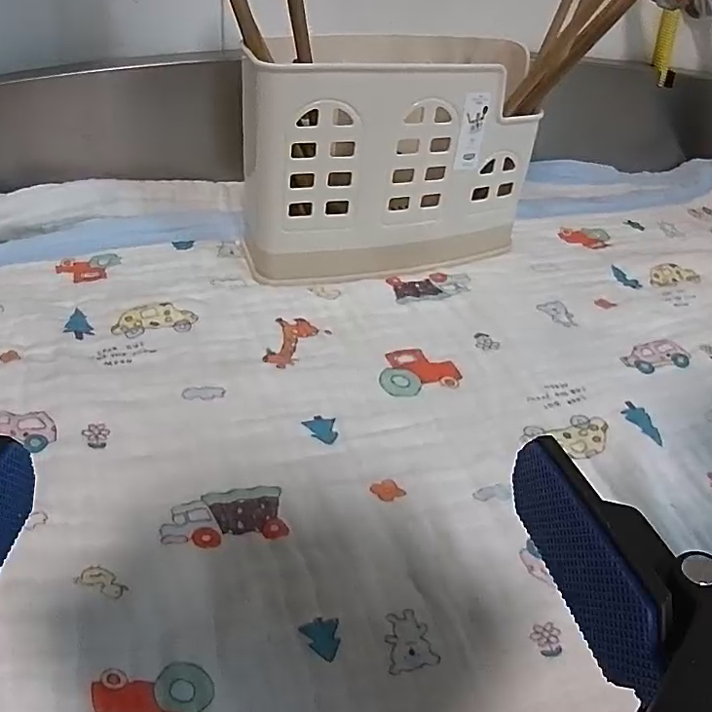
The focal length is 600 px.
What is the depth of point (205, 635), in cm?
19.5
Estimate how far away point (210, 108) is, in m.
0.432
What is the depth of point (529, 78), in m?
0.349
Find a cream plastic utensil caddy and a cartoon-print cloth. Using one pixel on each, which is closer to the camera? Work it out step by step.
Cream plastic utensil caddy: at (383, 159), depth ~ 34.1 cm
Cartoon-print cloth: at (275, 642), depth ~ 19.3 cm
Depths: 19.3 < 34.1
Answer: cartoon-print cloth
